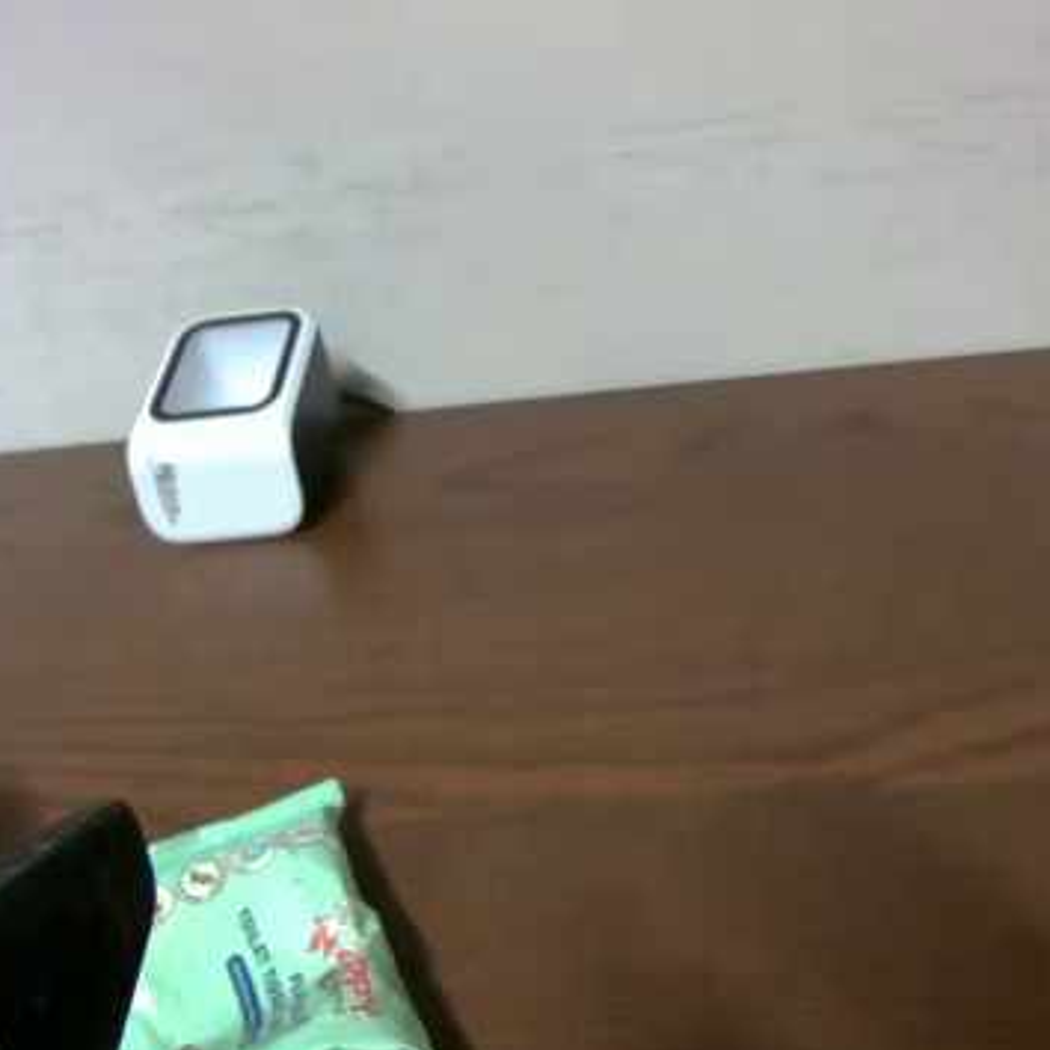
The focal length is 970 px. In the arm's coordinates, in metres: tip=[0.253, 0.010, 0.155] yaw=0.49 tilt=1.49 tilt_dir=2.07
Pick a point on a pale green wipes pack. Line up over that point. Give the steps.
Pale green wipes pack: pixel (271, 992)
Spot straight below the gripper: below the image
Offset right in the image ≈ -0.109 m
Offset up in the image ≈ 0.087 m
Image right, in the arm's axes = (cos(yaw), sin(yaw)) = (cos(0.49), sin(0.49)) = (0.882, 0.471)
Image up, in the arm's axes = (-sin(yaw), cos(yaw)) = (-0.471, 0.882)
Move = offset right × image right + offset up × image up = -0.109 × (0.882, 0.471) + 0.087 × (-0.471, 0.882) = (-0.137, 0.025) m
New position = tip + move = (0.253, 0.010) + (-0.137, 0.025) = (0.116, 0.035) m
Distance to move = √((-0.137)² + 0.025²) = 0.139 m
Lined up before moving (within 0.02 m)? 0.139 ≥ 0.02, so no
